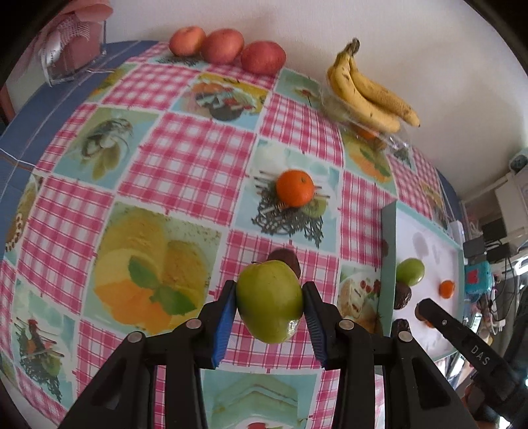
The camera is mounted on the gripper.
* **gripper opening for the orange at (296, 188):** 3.9 centimetres
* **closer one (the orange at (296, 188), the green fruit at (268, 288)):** The green fruit
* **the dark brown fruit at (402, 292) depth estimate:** 19.6 centimetres
